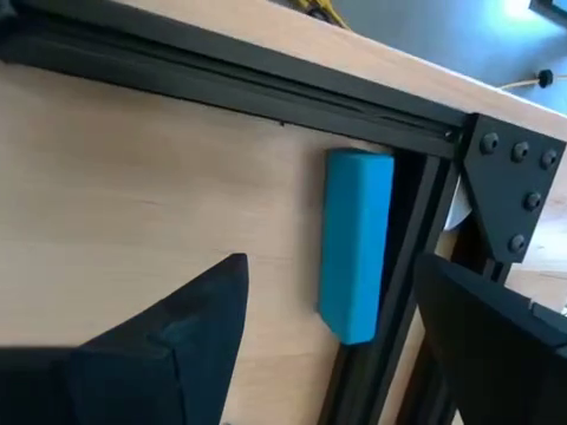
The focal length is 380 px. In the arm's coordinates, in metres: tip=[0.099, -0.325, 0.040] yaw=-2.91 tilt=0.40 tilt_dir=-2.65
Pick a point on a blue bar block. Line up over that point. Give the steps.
Blue bar block: pixel (356, 241)
Going straight down, the gripper lands at: (272, 225)
Gap right in the picture ≈ 0.026 m
Gap up in the picture ≈ -0.003 m
Picture right, in the arm's axes = (cos(yaw), sin(yaw)) = (cos(-2.91), sin(-2.91)) = (-0.973, -0.230)
Picture up, in the arm's axes = (-sin(yaw), cos(yaw)) = (0.230, -0.973)
Move = gap right * picture right + gap up * picture up = 0.026 * (-0.973, -0.230) + (-0.003) * (0.230, -0.973) = (-0.026, -0.003) m
New position = tip + move = (0.099, -0.325) + (-0.026, -0.003) = (0.073, -0.328) m
Length of the move = sqrt((-0.026)^2 + (-0.003)^2) = 0.026 m
Lined up already (within 0.02 m)? 0.026 >= 0.02, so no
